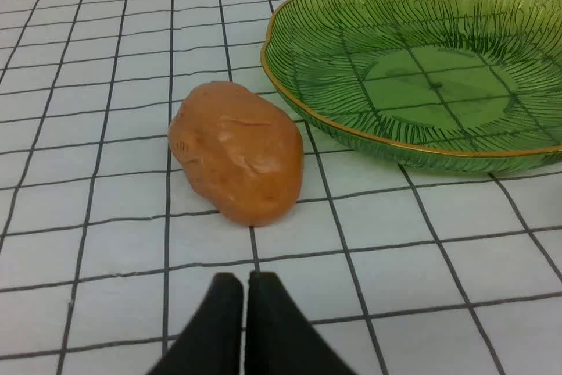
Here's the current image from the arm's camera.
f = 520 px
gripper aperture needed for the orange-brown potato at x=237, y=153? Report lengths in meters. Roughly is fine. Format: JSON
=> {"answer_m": 0.08}
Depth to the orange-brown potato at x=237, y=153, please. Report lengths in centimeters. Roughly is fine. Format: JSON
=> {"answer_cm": 27}
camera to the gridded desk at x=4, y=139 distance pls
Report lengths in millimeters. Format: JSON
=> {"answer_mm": 371}
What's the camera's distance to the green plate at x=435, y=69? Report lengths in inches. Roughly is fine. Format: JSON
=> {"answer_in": 16}
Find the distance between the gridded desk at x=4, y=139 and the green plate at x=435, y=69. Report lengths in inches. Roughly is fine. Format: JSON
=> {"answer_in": 13}
